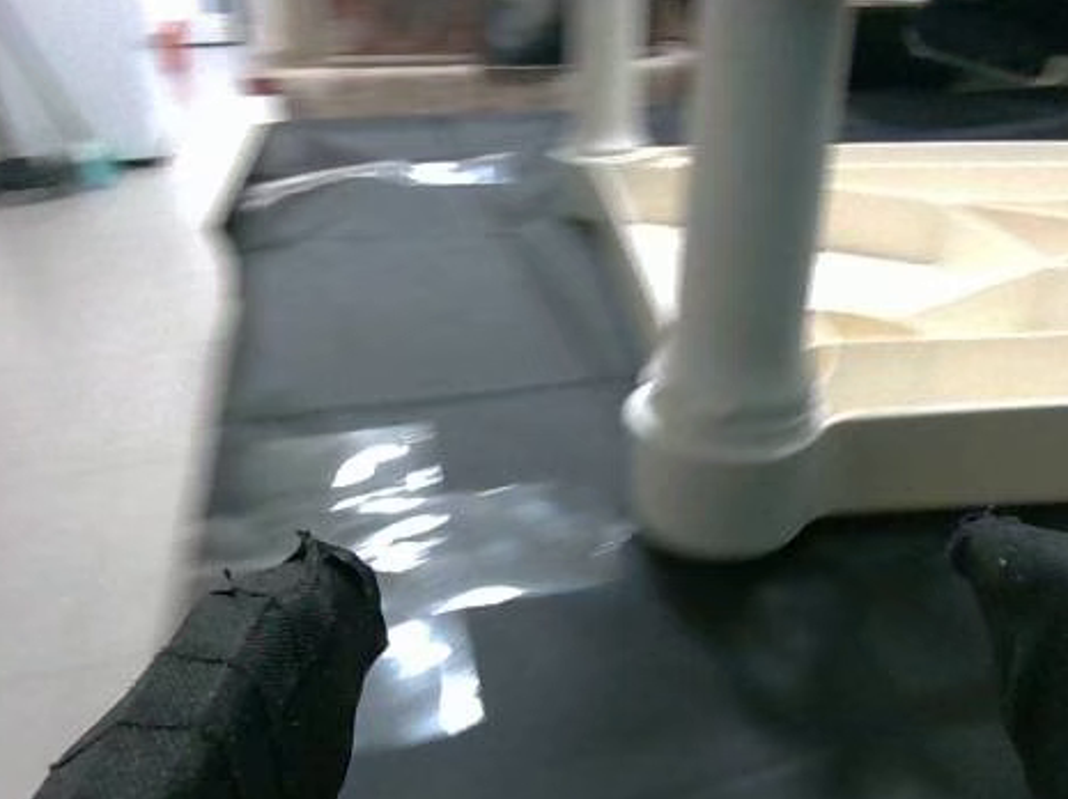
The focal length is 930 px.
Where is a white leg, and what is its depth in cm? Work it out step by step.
Location: (618, 106)
Edge pixels: (574, 46), (641, 47)
Apparent size = sqrt((641 - 574)**2 + (47 - 46)**2) = 67 px
Physical size ~ 3.9 cm
Distance = focal length * physical size / apparent size = 930 * 3.9 / 67 = 54.1 cm
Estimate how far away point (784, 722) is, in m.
0.22
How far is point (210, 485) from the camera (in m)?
0.32
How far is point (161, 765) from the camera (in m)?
0.06
